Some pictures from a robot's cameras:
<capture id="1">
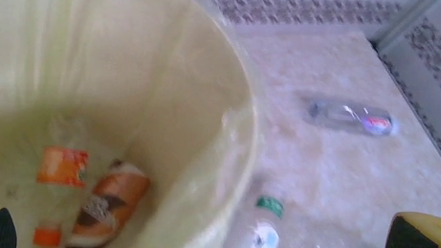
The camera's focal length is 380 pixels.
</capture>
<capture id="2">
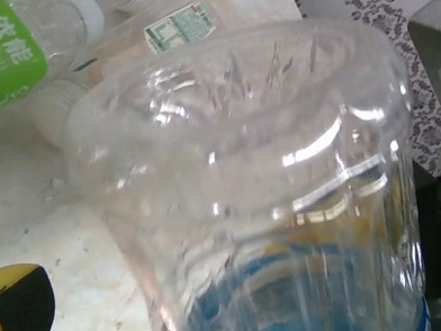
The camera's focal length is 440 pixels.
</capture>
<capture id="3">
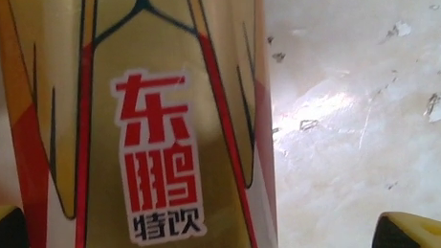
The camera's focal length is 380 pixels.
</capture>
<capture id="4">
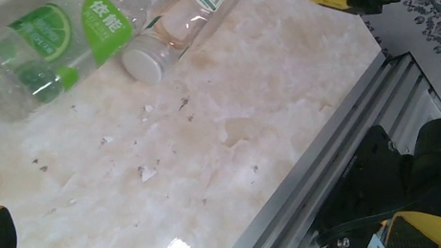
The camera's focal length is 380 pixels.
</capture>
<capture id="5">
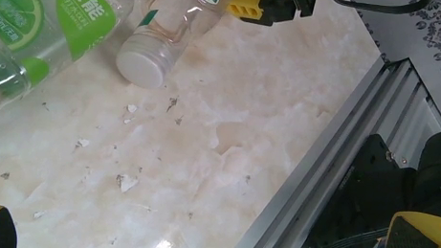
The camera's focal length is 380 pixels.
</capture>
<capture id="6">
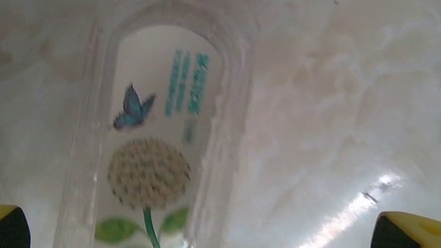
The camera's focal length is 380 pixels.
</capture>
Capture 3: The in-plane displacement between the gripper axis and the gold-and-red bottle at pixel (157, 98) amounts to 1 cm to the left and 4 cm up.
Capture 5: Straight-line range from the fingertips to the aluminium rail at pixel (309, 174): 33 cm.
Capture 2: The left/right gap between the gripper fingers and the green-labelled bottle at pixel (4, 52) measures 13 cm to the left.
